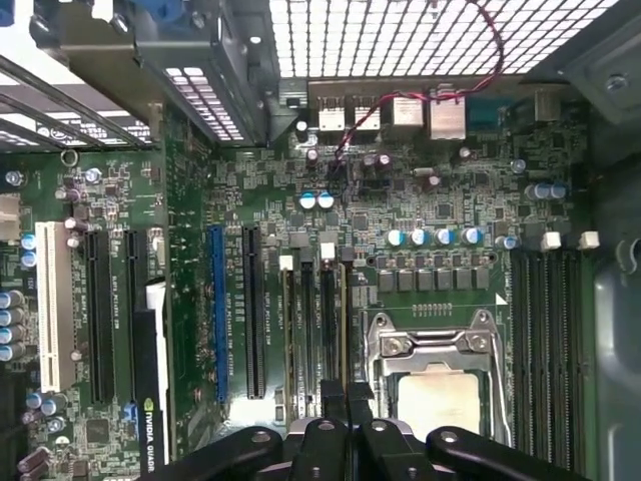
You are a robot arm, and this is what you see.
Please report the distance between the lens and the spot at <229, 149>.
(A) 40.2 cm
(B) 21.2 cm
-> (B) 21.2 cm
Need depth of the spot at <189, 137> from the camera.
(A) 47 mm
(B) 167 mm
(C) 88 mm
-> (B) 167 mm
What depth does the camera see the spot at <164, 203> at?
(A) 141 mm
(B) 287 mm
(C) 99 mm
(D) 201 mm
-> (A) 141 mm
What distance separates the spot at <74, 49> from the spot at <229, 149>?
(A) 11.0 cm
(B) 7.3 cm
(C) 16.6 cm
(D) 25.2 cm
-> (A) 11.0 cm
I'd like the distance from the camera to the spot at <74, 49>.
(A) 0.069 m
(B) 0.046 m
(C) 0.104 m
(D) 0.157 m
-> (C) 0.104 m
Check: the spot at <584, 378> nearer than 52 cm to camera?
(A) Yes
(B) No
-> (A) Yes
